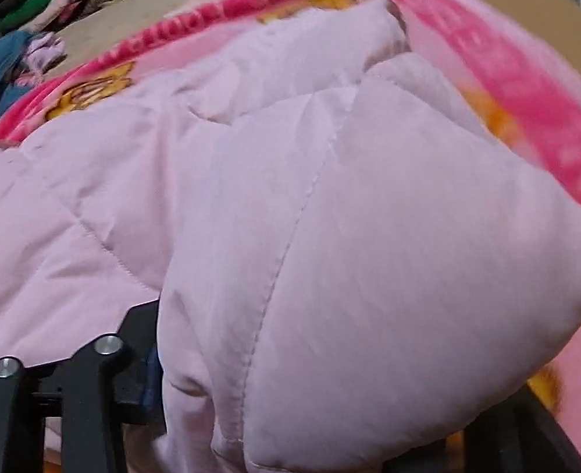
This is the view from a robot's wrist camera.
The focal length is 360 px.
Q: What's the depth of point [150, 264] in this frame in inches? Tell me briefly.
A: Point [150, 264] has a depth from the camera of 5.1in.
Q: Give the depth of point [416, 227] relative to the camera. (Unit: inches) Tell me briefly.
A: The distance between the lens and point [416, 227] is 2.2in.
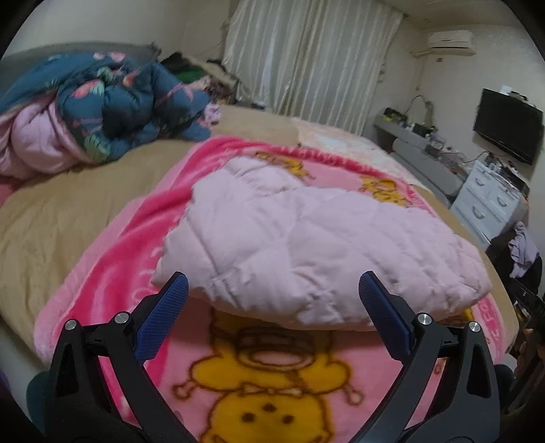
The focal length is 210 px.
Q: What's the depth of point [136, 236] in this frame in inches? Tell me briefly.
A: Point [136, 236] has a depth from the camera of 11.7in.
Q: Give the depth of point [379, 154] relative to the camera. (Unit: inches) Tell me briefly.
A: The distance between the lens and point [379, 154] is 50.2in.
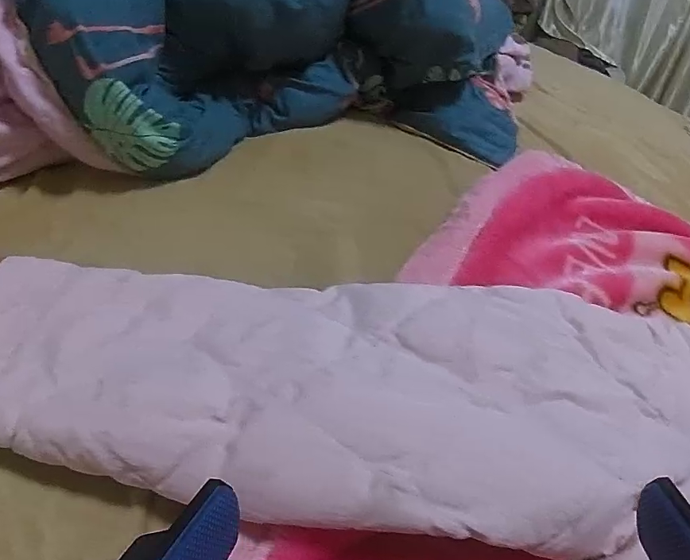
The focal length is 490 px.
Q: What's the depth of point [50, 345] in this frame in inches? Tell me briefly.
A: Point [50, 345] has a depth from the camera of 9.9in.
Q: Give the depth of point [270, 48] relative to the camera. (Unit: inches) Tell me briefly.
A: The distance between the lens and point [270, 48] is 20.1in.
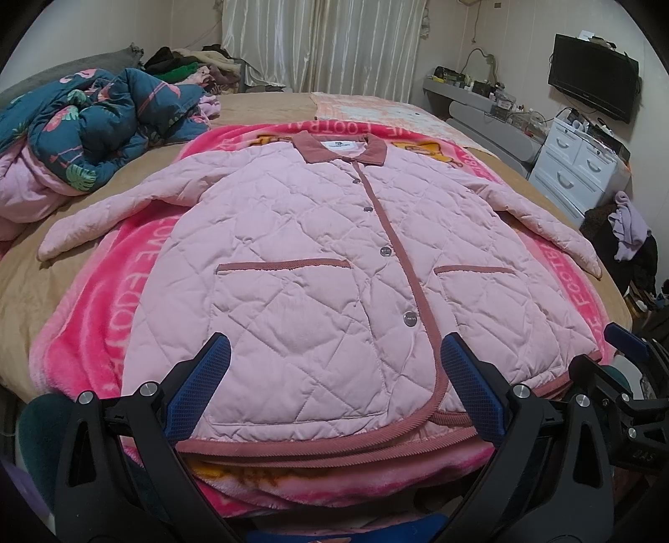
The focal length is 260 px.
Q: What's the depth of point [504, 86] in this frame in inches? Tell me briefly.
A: Point [504, 86] has a depth from the camera of 61.8in.
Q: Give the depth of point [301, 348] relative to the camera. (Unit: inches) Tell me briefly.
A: The distance between the lens and point [301, 348] is 8.1in.
